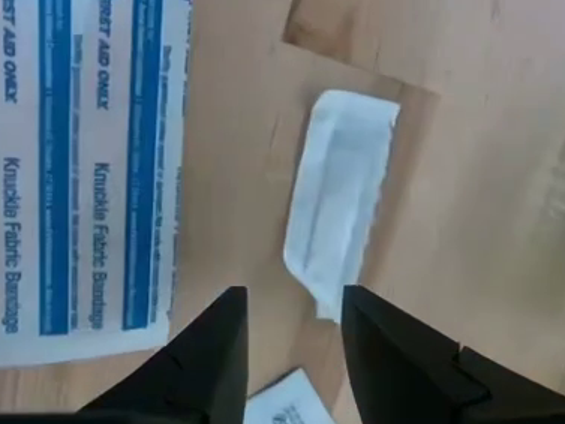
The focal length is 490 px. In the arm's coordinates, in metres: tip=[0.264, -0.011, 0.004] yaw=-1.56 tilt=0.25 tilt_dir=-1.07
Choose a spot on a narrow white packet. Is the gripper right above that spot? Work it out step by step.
Narrow white packet: at (336, 192)
Where the gripper would land: (288, 291)
Offset right in the picture ≈ 0.012 m
Offset up in the picture ≈ 0.025 m
Picture right, in the arm's axes = (cos(yaw), sin(yaw)) = (cos(-1.56), sin(-1.56)) = (0.011, -1.000)
Picture up, in the arm's axes = (-sin(yaw), cos(yaw)) = (1.000, 0.011)
Move = offset right × picture right + offset up × picture up = 0.012 × (0.011, -1.000) + 0.025 × (1.000, 0.011) = (0.025, -0.012) m
New position = tip + move = (0.264, -0.011) + (0.025, -0.012) = (0.289, -0.023) m
Length of the move = √(0.025² + (-0.012)²) = 0.028 m
Lined up (within 0.02 m)? 0.028 ≥ 0.02, so no
